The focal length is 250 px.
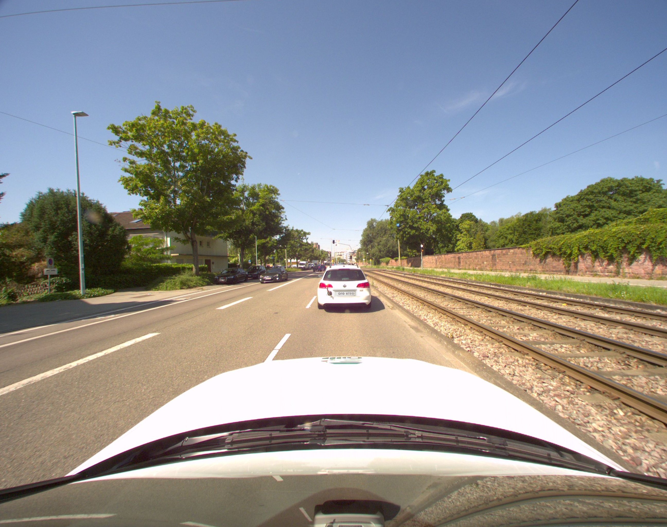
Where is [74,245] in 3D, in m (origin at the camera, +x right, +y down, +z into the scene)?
(-18.16, -1.14, 17.19)

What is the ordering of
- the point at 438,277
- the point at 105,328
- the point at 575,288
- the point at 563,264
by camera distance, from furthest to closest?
the point at 438,277, the point at 563,264, the point at 575,288, the point at 105,328

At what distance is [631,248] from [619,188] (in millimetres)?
57466

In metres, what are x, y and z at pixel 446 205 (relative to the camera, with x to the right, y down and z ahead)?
(18.84, -9.59, 43.25)

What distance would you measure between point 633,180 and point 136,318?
265 feet

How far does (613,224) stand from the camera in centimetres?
1405

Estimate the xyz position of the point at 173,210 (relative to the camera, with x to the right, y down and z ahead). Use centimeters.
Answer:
(-1243, -386, 1882)

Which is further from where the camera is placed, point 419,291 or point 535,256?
point 535,256

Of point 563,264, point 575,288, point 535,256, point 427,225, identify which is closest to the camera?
point 575,288

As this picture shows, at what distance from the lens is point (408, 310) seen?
724cm

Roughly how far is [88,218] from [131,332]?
51.2 feet

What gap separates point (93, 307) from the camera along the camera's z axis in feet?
36.9

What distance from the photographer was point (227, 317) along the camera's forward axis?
704 cm

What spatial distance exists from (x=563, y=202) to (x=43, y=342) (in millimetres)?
81203

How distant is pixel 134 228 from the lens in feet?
101

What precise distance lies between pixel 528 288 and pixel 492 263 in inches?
544

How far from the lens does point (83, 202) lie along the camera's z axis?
1666 cm

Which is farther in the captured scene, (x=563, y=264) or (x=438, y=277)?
(x=438, y=277)

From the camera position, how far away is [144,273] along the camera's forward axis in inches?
816

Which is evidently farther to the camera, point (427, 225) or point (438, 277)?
point (427, 225)

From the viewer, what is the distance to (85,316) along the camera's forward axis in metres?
9.22

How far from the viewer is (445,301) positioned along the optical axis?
31.5ft

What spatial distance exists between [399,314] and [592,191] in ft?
228
